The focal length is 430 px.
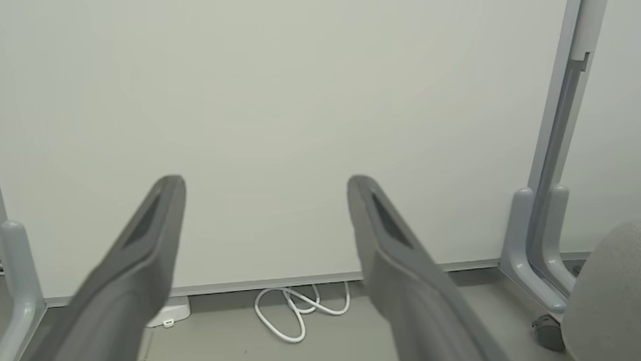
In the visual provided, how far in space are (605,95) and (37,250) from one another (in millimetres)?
1113

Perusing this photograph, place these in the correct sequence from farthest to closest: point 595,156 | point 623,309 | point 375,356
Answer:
1. point 595,156
2. point 375,356
3. point 623,309

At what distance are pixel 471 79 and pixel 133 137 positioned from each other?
1.968ft

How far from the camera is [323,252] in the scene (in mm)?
864

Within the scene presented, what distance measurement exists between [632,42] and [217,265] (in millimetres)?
889

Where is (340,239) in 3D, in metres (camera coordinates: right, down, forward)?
(0.039, 0.117, 0.859)

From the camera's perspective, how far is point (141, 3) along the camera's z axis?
2.000ft

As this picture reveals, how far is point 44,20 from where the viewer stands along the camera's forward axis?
0.589 metres

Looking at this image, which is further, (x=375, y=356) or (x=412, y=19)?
(x=375, y=356)

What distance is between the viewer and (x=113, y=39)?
24.47 inches

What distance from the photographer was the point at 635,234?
59.5 cm

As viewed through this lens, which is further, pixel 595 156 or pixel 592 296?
pixel 595 156

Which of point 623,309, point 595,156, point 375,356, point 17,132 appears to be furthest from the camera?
point 595,156

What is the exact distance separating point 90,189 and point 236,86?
1.029 feet

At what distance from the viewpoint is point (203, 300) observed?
0.921 metres

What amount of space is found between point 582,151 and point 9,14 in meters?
1.058

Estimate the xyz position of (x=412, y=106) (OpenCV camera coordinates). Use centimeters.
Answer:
(16.5, -13.4, 77.4)

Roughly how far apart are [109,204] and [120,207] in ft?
0.067

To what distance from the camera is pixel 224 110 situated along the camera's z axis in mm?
705

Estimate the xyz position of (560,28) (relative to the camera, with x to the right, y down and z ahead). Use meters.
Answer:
(0.425, -0.270, 0.774)

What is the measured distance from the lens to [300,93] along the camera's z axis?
0.721m

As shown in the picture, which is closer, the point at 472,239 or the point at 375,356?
the point at 375,356

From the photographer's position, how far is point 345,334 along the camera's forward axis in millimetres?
853
